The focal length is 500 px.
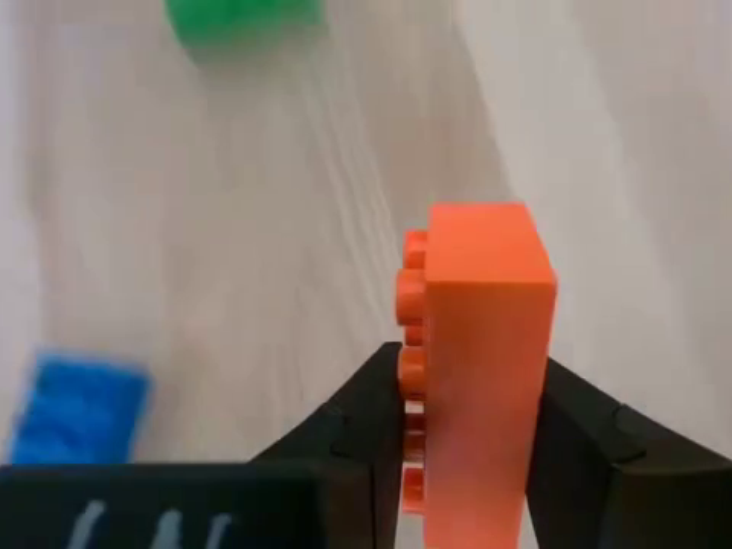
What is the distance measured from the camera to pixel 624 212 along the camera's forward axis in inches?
7.16

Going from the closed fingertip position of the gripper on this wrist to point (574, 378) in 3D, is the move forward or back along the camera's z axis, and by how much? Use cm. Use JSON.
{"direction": "back", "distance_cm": 2.6}

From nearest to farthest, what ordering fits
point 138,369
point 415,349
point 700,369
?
1. point 415,349
2. point 700,369
3. point 138,369

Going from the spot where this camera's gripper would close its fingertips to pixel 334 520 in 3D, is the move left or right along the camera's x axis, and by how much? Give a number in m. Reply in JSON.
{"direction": "left", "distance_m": 0.022}

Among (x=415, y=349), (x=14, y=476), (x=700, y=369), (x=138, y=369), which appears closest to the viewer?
(x=14, y=476)

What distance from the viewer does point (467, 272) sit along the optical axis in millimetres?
72

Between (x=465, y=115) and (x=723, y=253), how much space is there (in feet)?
0.370

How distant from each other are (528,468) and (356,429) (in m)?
0.037

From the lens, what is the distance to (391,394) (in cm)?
7.8

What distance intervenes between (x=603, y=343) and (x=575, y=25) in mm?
138

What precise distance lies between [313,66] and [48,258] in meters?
0.138

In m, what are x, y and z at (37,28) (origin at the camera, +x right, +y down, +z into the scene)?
(-0.156, -0.118, 0.247)

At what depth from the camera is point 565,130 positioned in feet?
0.638

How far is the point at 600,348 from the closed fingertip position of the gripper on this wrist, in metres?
0.090

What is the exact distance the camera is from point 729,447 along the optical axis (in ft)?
0.509

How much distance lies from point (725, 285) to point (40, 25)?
1.055 feet

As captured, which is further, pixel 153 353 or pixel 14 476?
pixel 153 353

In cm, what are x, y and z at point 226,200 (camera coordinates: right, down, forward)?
(-5.7, -3.0, 20.8)

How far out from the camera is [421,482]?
3.61 inches

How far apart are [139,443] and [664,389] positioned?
190mm

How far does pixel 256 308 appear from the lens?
0.635 ft

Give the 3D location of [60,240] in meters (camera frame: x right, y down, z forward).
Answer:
(-0.127, -0.014, 0.214)

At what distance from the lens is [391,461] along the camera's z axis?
75mm

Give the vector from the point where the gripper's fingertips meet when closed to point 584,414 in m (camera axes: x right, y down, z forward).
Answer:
(0.012, 0.001, -0.040)

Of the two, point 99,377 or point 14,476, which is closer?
point 14,476

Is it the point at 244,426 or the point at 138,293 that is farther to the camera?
the point at 138,293

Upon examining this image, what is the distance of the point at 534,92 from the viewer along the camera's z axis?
20.1 centimetres
